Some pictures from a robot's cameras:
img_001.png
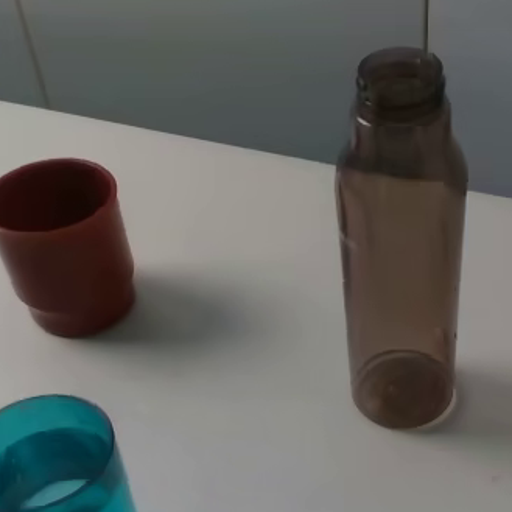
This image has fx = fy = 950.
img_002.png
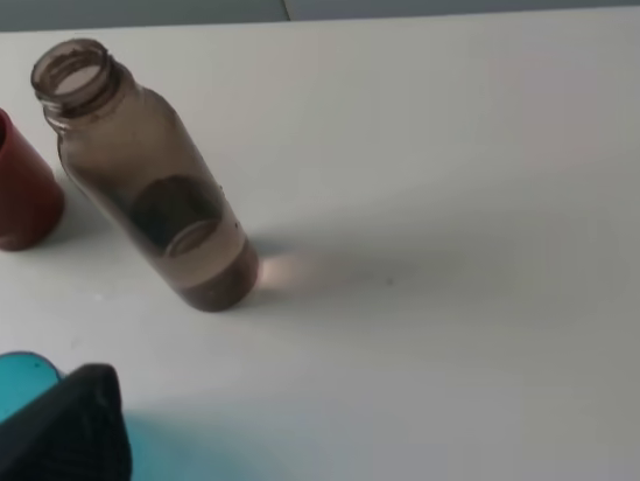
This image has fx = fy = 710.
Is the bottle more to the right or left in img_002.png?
left

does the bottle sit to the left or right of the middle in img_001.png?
right

